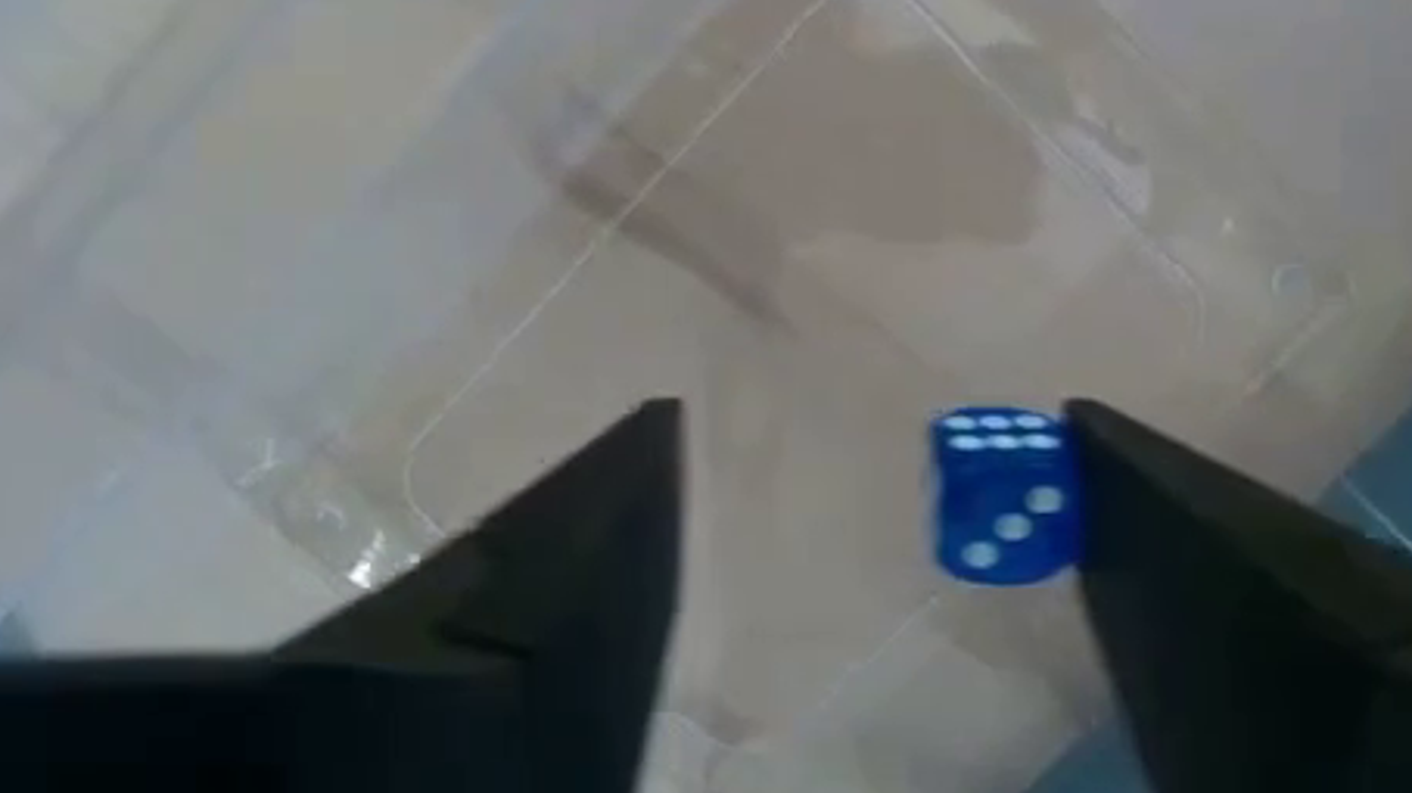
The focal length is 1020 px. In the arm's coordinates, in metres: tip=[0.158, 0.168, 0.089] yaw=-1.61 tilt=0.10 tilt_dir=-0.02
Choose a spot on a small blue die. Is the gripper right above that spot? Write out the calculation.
Small blue die: at (1012, 536)
Spot straight below the gripper: (842, 234)
Error right in the picture ≈ 0.011 m
Error up in the picture ≈ -0.004 m
Picture right, in the arm's axes = (cos(yaw), sin(yaw)) = (cos(-1.61), sin(-1.61)) = (-0.039, -0.999)
Picture up, in the arm's axes = (-sin(yaw), cos(yaw)) = (0.999, -0.039)
Move = error right × picture right + error up × picture up = 0.011 × (-0.039, -0.999) + (-0.004) × (0.999, -0.039) = (-0.004, -0.011) m
Goal = tip + move = (0.158, 0.168) + (-0.004, -0.011) = (0.154, 0.157) m
Length of the move = √((-0.004)² + (-0.011)²) = 0.012 m
Lined up (within 0.02 m)? 0.012 < 0.02, so yes
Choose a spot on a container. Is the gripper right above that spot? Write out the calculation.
Container: at (831, 76)
Spot straight below the gripper: (842, 234)
Error right in the picture ≈ -0.002 m
Error up in the picture ≈ 0.033 m
Picture right, in the arm's axes = (cos(yaw), sin(yaw)) = (cos(-1.61), sin(-1.61)) = (-0.039, -0.999)
Picture up, in the arm's axes = (-sin(yaw), cos(yaw)) = (0.999, -0.039)
Move = error right × picture right + error up × picture up = -0.002 × (-0.039, -0.999) + 0.033 × (0.999, -0.039) = (0.033, 0.001) m
Goal = tip + move = (0.158, 0.168) + (0.033, 0.001) = (0.191, 0.169) m
Length of the move = √(0.033² + 0.001²) = 0.033 m
Lined up (within 0.02 m)? 0.033 ≥ 0.02, so no
